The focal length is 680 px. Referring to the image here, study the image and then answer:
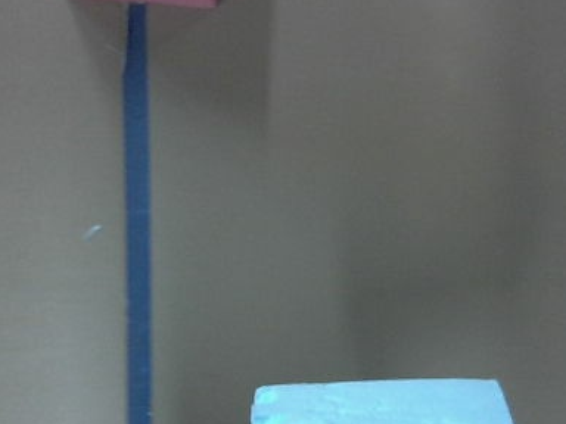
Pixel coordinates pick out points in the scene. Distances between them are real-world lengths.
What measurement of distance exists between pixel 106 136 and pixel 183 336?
86 millimetres

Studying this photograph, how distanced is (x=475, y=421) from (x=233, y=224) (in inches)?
6.29

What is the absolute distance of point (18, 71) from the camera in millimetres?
283

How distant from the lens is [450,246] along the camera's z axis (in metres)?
0.28

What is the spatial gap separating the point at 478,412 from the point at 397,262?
0.14 meters

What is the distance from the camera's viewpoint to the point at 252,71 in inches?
11.06

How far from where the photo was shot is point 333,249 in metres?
0.28

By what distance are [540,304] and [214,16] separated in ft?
0.58

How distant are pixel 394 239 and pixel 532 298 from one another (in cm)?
6.3

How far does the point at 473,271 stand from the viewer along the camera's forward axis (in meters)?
0.28

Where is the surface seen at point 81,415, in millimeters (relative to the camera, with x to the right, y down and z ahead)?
(-82, 84, 280)

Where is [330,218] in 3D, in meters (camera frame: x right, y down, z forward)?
(0.020, 0.003, 0.280)

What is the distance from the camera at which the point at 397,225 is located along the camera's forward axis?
0.28 metres

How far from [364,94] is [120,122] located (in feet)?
0.32

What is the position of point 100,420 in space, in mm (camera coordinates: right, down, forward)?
(-74, 85, 280)

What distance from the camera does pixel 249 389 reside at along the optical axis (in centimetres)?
27.9

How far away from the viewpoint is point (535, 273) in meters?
0.28

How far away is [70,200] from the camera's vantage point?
0.28 metres
